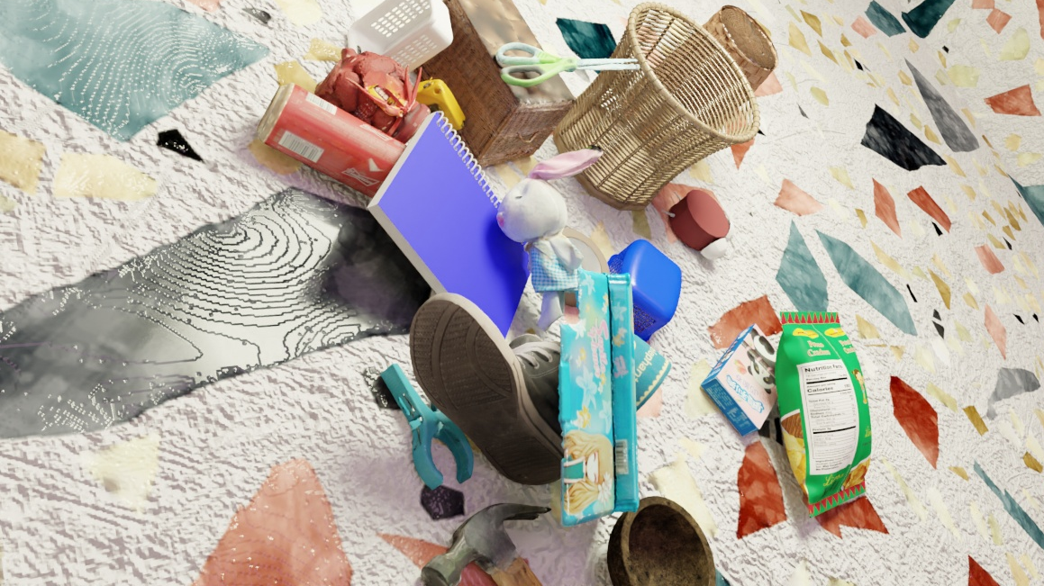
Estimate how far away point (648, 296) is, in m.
1.008
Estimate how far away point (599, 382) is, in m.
0.742
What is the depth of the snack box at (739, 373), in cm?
109.7
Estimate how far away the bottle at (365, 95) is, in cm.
88.6
